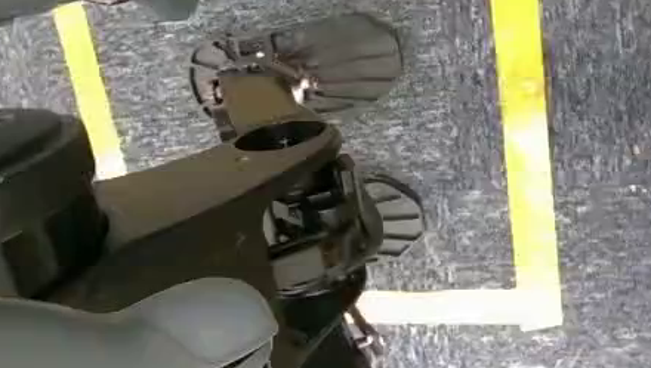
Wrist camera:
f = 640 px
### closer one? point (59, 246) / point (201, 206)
point (59, 246)

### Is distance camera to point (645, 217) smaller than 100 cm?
yes

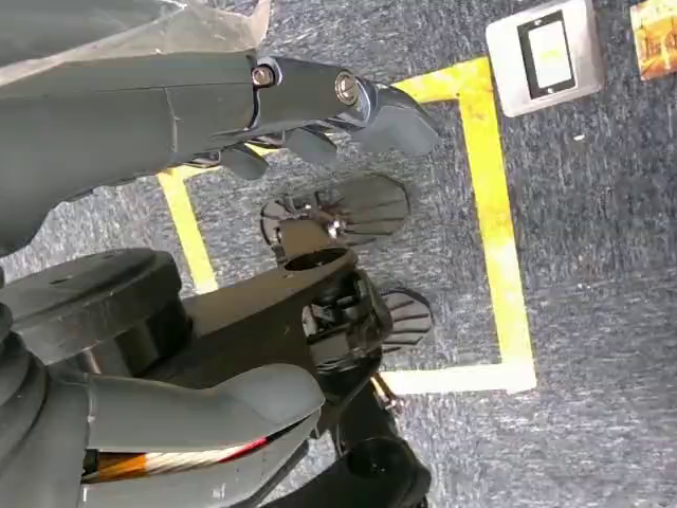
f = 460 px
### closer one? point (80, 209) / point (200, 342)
point (200, 342)

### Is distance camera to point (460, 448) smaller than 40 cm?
no

